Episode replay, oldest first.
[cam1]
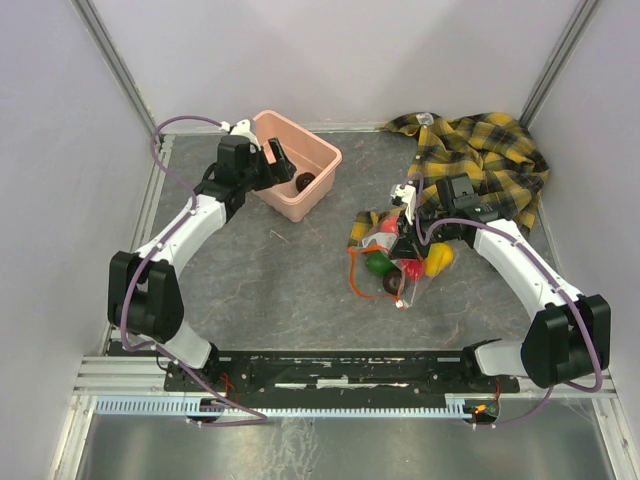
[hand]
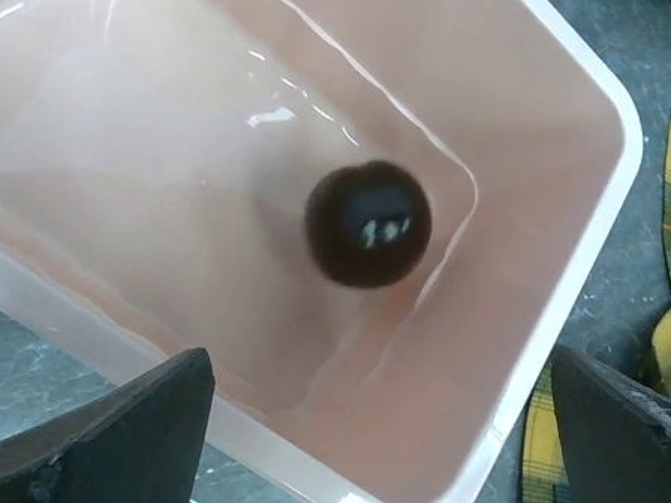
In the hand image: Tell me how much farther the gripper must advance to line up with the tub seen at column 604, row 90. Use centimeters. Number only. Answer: 14.3
